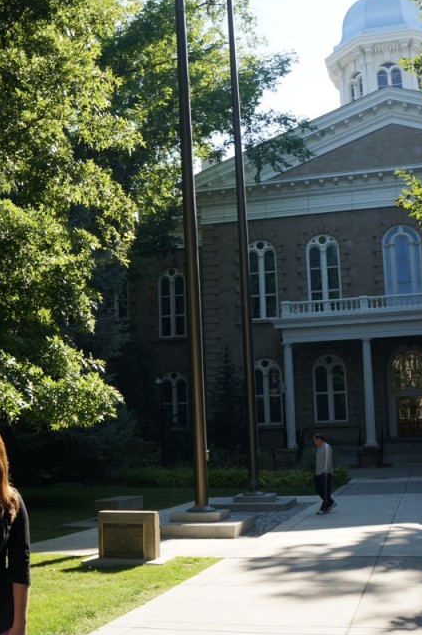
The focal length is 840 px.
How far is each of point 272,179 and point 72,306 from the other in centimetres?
2623

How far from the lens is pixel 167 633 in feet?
24.1

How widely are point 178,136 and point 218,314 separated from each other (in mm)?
10735

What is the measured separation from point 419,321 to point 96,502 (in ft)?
66.6

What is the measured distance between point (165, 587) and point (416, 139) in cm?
3077

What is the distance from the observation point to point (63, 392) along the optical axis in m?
12.2

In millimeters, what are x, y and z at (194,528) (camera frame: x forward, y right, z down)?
(14027, -277, 3513)

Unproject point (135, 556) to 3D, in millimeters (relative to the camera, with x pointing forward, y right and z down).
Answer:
(11592, -1043, 3298)

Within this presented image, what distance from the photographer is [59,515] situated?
60.2 ft

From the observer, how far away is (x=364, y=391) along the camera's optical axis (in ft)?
113

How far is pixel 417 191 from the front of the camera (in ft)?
46.0

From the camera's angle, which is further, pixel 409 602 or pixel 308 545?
pixel 308 545

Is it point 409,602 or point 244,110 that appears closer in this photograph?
point 409,602

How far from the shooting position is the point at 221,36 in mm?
32373

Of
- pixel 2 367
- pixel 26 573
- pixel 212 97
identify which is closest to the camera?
pixel 26 573

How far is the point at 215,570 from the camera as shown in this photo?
1060 cm

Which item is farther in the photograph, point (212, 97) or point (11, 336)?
point (212, 97)

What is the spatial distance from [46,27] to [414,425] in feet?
88.9

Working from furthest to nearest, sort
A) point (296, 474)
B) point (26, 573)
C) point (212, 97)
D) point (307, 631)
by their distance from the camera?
point (212, 97) > point (296, 474) > point (307, 631) > point (26, 573)

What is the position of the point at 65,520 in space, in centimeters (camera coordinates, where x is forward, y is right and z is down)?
(1743, -303, 422)

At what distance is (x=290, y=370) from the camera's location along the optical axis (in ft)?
114

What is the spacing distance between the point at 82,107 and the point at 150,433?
2379 cm

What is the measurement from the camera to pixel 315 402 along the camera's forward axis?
3607 cm
